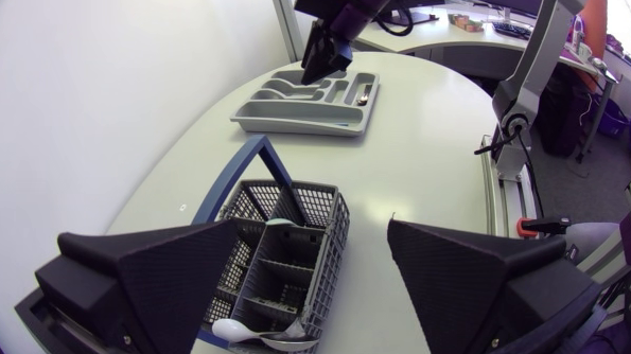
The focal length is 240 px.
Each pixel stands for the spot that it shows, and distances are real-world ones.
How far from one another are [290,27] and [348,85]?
0.466 metres

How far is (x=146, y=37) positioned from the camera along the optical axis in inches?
20.63

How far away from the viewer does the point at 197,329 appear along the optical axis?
0.065m

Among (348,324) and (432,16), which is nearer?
(348,324)

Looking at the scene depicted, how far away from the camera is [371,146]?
50.3 centimetres

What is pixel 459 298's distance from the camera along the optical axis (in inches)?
1.97

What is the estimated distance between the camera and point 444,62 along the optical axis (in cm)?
179.2

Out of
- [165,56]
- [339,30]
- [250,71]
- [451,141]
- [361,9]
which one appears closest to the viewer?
[361,9]

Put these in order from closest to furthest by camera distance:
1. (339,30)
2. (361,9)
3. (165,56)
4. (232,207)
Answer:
(361,9) → (339,30) → (232,207) → (165,56)

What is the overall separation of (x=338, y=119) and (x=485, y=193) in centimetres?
38.0

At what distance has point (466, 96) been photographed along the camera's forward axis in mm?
551

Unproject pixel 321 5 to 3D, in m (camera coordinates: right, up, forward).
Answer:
(0.009, 0.209, 0.241)

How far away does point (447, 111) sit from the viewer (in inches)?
20.74

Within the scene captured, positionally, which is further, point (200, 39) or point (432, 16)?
point (432, 16)

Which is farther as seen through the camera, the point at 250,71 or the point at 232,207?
the point at 250,71

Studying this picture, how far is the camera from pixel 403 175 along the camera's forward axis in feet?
1.426

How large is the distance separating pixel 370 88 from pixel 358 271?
0.520 meters

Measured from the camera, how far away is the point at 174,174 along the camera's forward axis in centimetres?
60.0

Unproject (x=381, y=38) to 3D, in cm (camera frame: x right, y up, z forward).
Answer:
(31.6, 65.1, 97.4)

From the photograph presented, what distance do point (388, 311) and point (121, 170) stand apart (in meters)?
0.763

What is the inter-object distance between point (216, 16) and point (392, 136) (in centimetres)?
83.5

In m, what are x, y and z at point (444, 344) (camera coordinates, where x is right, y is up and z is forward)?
(0.040, -0.052, 0.052)

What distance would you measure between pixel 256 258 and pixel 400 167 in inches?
12.59
